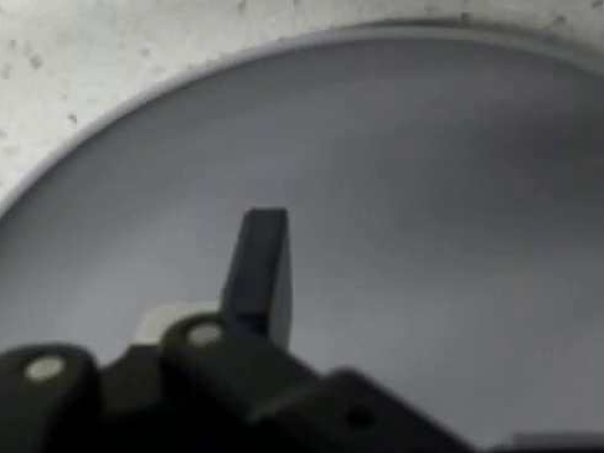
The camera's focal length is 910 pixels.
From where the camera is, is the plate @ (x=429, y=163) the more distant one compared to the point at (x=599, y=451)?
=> yes
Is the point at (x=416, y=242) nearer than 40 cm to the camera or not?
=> yes
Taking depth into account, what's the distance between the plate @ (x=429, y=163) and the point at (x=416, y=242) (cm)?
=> They're about 2.4 cm apart.
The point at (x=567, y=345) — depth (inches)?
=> It's roughly 10.6 in from the lens.
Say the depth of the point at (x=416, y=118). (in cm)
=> About 23.4 cm.
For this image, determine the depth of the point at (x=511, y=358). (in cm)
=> Close to 27.2 cm.
